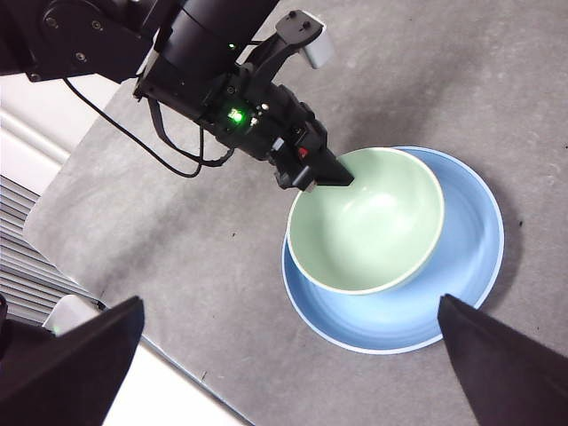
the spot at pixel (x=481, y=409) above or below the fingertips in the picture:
below
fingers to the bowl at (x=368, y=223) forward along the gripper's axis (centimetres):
25.4
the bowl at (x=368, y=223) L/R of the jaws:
right
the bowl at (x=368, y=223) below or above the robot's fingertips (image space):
above
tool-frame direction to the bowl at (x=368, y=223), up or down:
down
